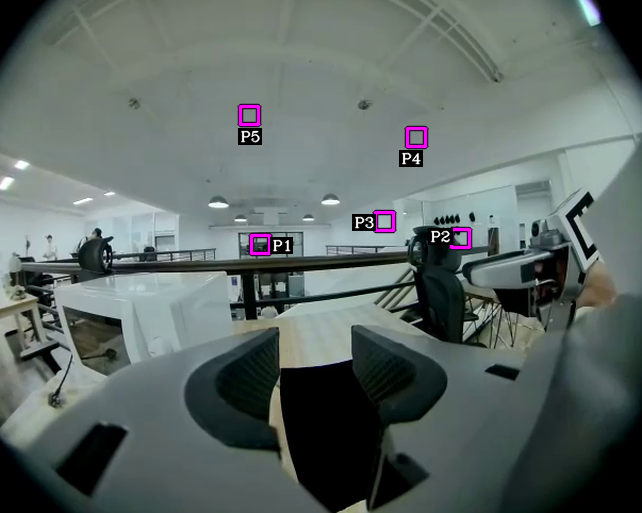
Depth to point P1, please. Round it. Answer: The camera is 6.4 meters from point P1.
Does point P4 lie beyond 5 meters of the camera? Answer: no
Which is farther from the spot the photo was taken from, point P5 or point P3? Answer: Point P3, it's more distant.
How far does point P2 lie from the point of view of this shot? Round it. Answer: It's roughly 3.6 meters from the lens.
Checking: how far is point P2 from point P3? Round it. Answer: The distance is about 2.2 meters.
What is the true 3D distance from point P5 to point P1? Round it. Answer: That's roughly 4.9 meters.
